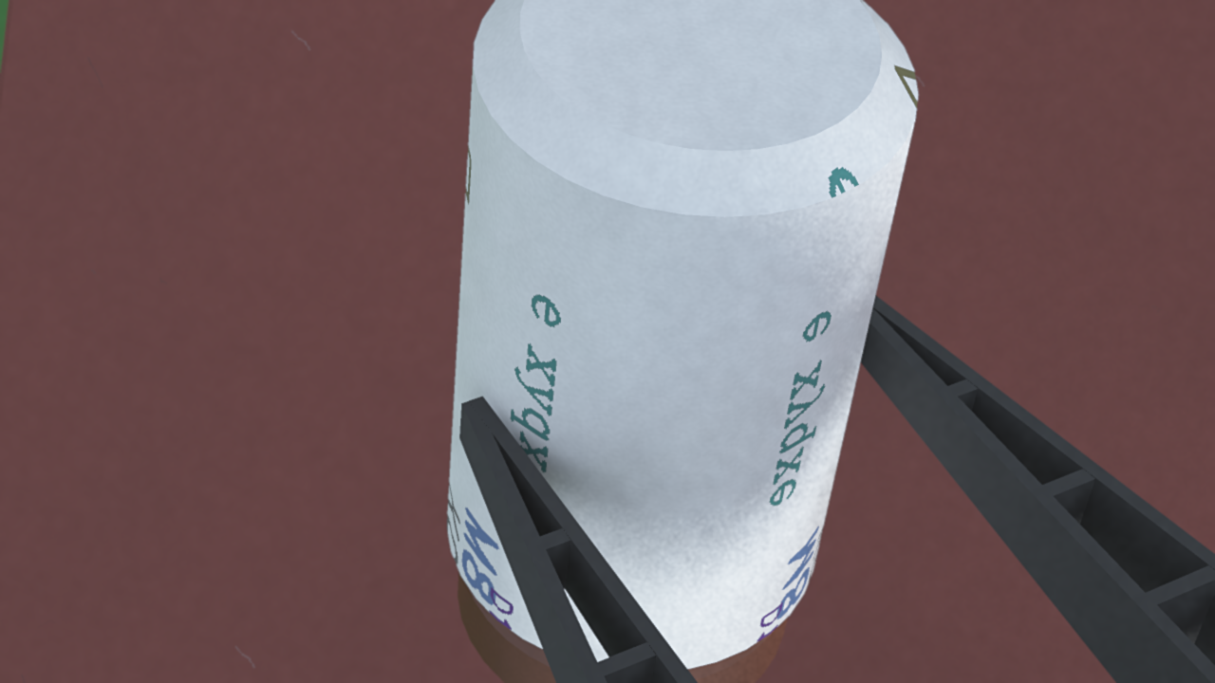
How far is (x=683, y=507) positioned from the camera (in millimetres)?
343

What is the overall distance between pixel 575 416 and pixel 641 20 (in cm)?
5.6

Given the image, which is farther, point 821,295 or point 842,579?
point 842,579

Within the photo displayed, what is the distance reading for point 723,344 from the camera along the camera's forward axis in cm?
32.0

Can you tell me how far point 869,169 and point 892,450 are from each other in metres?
0.345

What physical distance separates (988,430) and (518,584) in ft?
0.242

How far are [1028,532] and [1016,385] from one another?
0.314 meters

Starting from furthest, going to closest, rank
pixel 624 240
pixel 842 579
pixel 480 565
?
pixel 842 579 → pixel 480 565 → pixel 624 240

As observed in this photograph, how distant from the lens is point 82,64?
0.671m

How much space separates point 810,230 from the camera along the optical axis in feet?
1.018

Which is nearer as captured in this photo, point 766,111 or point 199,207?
point 766,111

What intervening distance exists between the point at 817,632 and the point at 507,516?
0.320 metres

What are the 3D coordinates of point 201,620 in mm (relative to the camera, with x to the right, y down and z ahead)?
(-110, 76, 642)

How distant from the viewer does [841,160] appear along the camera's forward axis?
1.015 ft

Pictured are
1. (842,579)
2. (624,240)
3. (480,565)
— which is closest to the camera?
(624,240)

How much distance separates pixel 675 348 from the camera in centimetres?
32.0

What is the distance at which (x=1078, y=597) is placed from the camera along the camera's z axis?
337 mm

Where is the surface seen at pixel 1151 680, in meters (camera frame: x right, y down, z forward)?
(0.075, 0.047, 0.327)

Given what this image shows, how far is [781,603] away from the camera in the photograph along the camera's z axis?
1.229 ft

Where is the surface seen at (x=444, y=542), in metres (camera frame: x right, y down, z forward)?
(-0.045, 0.055, 0.645)

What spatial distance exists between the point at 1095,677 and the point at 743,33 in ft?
1.184

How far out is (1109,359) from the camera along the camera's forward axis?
654 mm
